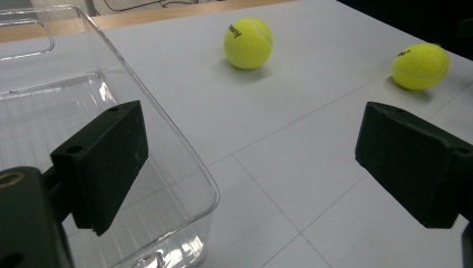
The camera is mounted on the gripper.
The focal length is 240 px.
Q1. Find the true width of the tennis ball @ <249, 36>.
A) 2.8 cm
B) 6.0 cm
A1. B

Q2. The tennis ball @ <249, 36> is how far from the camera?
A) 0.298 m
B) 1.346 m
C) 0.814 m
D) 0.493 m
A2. A

